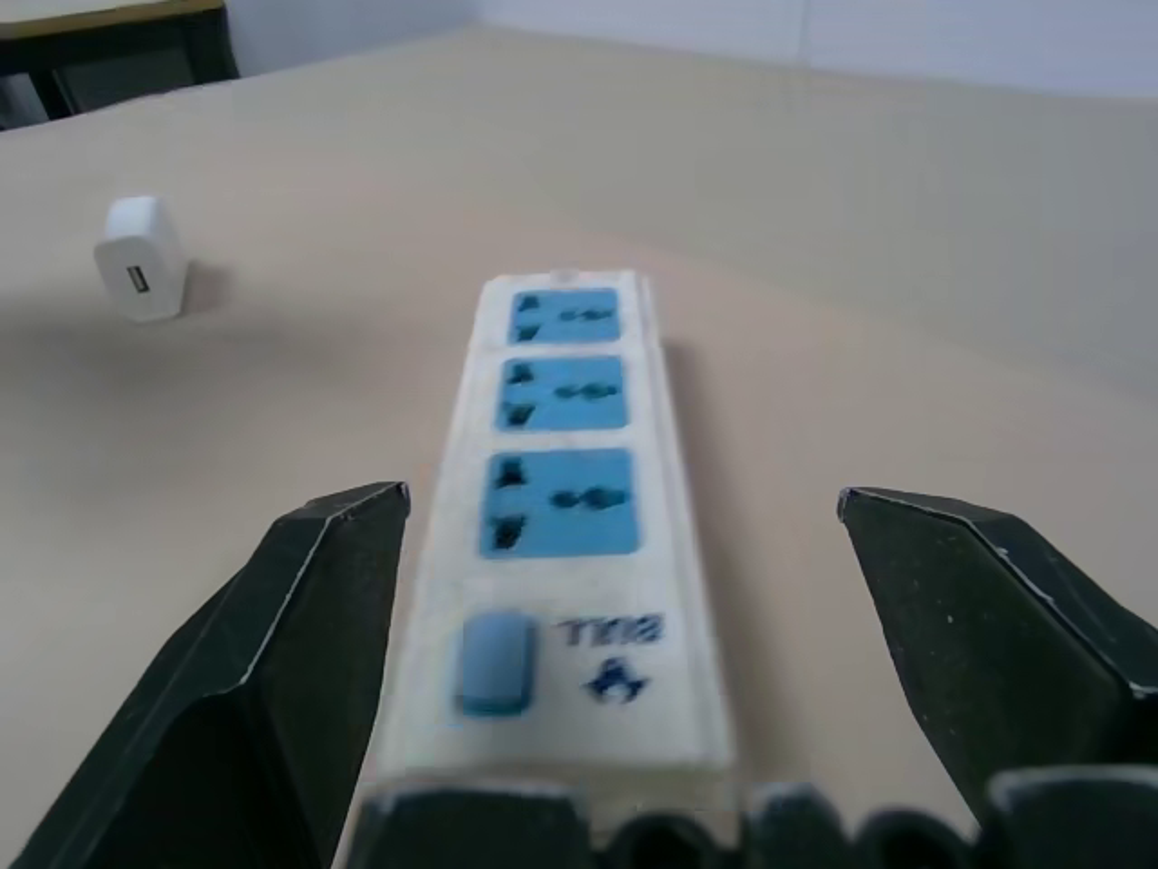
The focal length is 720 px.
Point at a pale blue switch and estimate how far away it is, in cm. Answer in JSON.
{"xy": [496, 665], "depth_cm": 12.4}
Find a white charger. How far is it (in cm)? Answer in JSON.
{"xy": [142, 263], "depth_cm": 30.3}
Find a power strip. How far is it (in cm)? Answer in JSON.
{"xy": [556, 659], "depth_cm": 12.7}
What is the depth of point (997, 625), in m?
0.07
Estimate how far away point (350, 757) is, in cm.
7.5
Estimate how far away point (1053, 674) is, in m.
0.06
